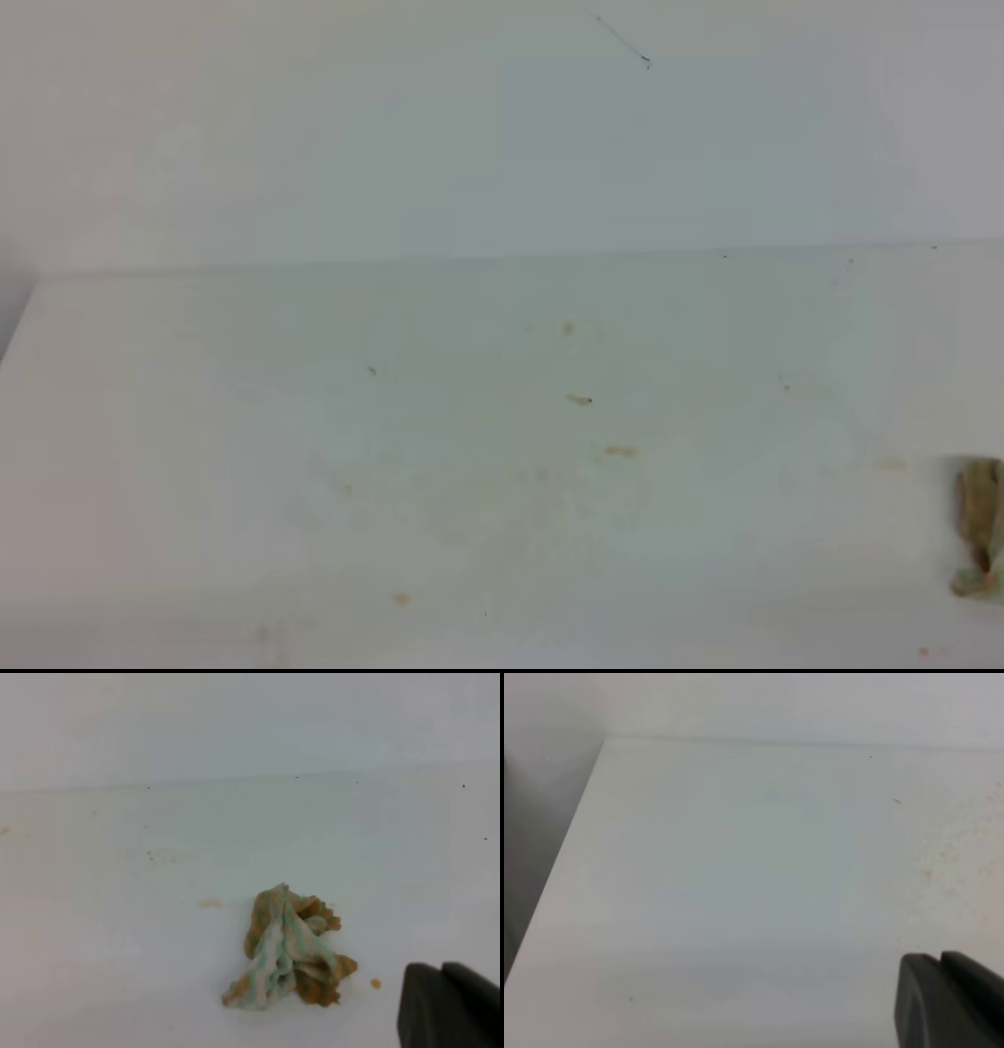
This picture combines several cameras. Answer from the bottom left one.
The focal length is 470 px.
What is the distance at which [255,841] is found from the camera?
46.4 cm

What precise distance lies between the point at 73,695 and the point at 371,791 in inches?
13.24

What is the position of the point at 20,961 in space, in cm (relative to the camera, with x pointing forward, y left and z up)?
(35.0, 16.1, -6.4)

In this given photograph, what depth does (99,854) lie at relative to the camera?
1.483ft

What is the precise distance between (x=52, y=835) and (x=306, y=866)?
0.830ft

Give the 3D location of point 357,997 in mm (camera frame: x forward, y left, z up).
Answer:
(323, -78, -83)

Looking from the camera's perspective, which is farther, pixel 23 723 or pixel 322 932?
pixel 23 723

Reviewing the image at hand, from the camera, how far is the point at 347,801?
1.704 feet

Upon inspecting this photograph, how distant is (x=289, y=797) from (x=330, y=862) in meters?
0.122

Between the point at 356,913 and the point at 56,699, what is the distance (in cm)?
37.8

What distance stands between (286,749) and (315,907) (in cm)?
25.4

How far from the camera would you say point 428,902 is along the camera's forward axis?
1.304ft

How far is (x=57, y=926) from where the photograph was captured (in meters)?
0.379

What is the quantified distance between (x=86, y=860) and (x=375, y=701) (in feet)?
1.170

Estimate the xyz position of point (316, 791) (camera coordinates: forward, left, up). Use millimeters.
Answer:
(536, -85, 94)

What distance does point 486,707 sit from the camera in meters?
0.550

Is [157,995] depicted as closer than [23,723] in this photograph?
Yes

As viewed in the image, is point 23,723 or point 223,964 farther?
point 23,723

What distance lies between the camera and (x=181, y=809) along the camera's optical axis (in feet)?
1.675

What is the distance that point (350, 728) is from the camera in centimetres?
55.2

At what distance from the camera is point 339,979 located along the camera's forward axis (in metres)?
0.321
